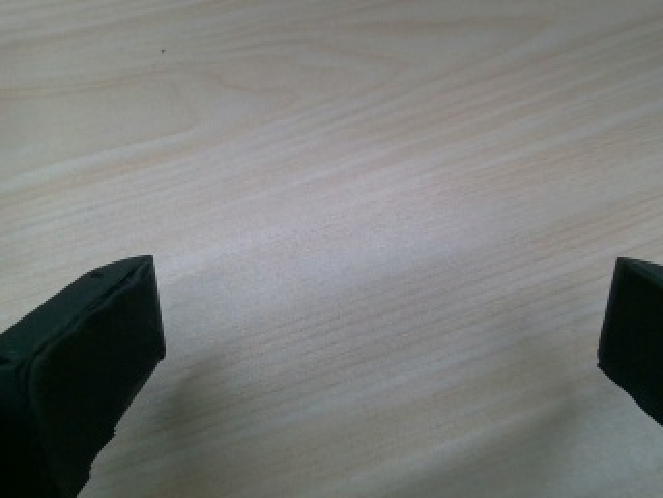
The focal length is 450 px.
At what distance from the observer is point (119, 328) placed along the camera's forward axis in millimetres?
73

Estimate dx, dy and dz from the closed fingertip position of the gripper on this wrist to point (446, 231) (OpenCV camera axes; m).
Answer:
(0.018, -0.011, 0.006)

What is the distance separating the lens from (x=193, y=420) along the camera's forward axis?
0.322 ft

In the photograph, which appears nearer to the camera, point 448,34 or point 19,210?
point 19,210

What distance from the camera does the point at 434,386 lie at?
3.94 inches

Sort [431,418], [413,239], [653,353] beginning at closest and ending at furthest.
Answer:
[653,353], [431,418], [413,239]

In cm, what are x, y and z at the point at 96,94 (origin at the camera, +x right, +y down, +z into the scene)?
(-7.6, -5.0, 14.4)

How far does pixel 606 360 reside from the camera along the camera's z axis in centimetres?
8.5

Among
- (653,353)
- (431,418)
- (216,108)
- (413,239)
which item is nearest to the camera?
(653,353)

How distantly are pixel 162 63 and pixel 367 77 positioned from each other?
0.07m

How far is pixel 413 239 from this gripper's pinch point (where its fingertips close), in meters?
0.01

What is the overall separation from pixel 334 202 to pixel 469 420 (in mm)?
63

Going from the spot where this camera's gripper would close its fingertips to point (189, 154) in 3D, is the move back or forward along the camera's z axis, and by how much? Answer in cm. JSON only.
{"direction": "forward", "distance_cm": 2.0}

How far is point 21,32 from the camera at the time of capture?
0.16 metres

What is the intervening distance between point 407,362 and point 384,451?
0.065ft

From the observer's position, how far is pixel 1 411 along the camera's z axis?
0.05m

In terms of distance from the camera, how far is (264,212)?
122mm

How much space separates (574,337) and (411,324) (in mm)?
39

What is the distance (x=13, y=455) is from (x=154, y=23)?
0.15 meters

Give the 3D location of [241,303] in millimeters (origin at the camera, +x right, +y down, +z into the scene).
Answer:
(-22, 13, 110)

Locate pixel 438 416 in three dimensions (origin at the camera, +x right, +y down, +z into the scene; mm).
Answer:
(23, 36, 97)

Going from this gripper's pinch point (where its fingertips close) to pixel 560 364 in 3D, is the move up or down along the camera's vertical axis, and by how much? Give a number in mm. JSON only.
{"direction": "down", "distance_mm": 20}

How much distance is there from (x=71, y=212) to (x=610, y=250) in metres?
0.14

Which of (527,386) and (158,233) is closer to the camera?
(527,386)

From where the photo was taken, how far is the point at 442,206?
122 millimetres

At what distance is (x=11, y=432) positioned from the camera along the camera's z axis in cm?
5.5

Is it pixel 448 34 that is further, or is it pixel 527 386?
pixel 448 34
